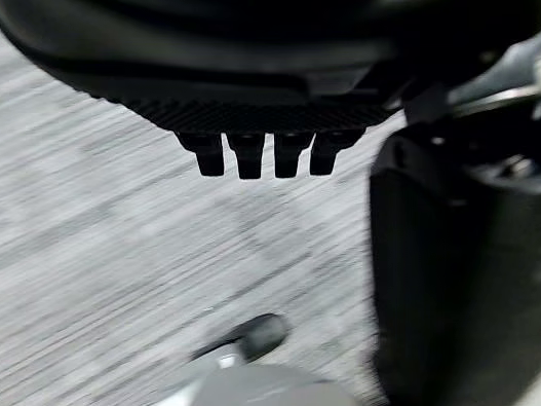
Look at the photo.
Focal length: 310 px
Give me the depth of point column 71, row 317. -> Looking through the camera, point column 71, row 317 is about 0.573 metres away.
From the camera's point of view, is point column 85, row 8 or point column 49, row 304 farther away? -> In this photo, of point column 49, row 304 and point column 85, row 8, the more distant one is point column 49, row 304.
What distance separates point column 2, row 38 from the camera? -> From the viewpoint of this photo, point column 2, row 38 is 0.702 metres away.
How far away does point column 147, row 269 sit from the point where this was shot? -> Along the camera's viewing axis, point column 147, row 269 is 0.607 metres out.
